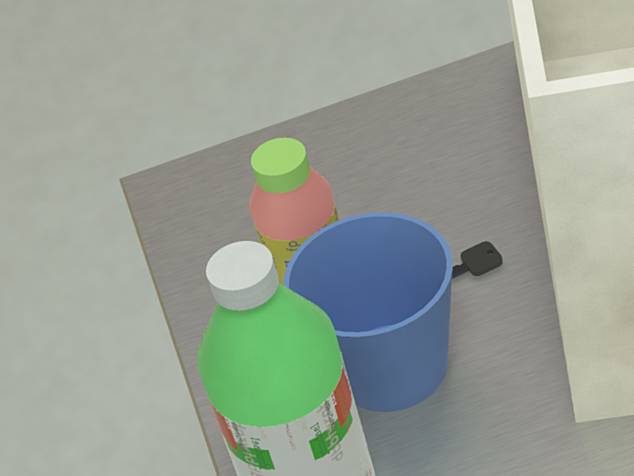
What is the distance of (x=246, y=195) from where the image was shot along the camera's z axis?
106.1 centimetres

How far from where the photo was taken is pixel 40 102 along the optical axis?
255.9 centimetres

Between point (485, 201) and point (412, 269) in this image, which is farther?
point (485, 201)

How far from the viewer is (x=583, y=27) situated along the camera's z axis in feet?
3.521

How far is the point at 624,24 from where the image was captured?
1072mm

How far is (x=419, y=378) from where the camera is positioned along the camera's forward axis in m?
0.898

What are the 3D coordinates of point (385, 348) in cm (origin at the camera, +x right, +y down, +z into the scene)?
(3.4, 5.6, 86.5)

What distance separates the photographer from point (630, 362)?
0.854 metres

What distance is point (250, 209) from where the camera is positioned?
94.4cm

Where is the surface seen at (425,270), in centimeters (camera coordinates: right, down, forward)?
(5.8, 1.8, 91.9)

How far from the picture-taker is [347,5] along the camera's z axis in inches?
101.61

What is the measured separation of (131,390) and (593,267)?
4.455 ft

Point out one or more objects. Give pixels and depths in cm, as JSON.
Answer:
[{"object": "cup", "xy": [380, 293], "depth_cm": 94.3}]

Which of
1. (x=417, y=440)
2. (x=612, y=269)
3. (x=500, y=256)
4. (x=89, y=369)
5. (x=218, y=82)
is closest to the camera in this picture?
(x=612, y=269)

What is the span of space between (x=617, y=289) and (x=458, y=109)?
0.288 metres

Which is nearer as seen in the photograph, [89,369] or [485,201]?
[485,201]

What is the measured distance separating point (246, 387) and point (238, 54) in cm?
181.2

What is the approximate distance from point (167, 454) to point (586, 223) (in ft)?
4.254
